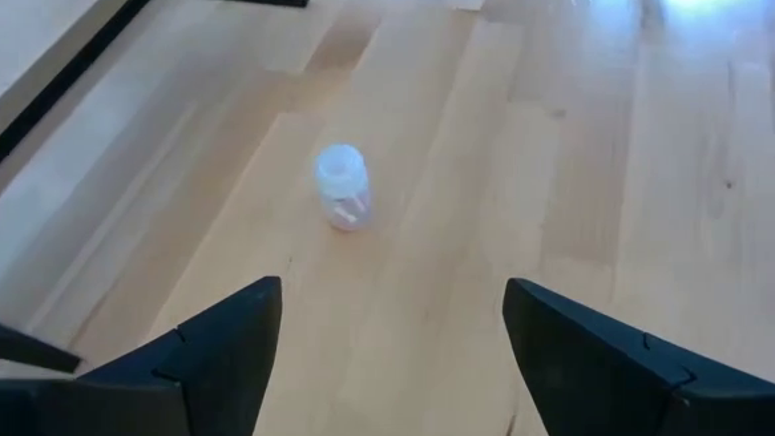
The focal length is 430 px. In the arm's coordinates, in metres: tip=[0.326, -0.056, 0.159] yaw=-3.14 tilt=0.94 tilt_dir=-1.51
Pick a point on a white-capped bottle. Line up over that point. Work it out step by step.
White-capped bottle: at (339, 185)
Where the gripper would land: (396, 421)
Error right in the picture ≈ -0.029 m
Error up in the picture ≈ 0.128 m
Picture right, in the arm's axes = (cos(yaw), sin(yaw)) = (cos(-3.14), sin(-3.14)) = (-1.000, -0.002)
Picture up, in the arm's axes = (-sin(yaw), cos(yaw)) = (0.002, -1.000)
Move = error right * picture right + error up * picture up = -0.029 * (-1.000, -0.002) + 0.128 * (0.002, -1.000) = (0.029, -0.128) m
Target = tip + move = (0.326, -0.056) + (0.029, -0.128) = (0.355, -0.184) m
Length of the move = sqrt(0.029^2 + (-0.128)^2) = 0.131 m
Lined up before the move (within 0.02 m)? 0.131 >= 0.02, so no
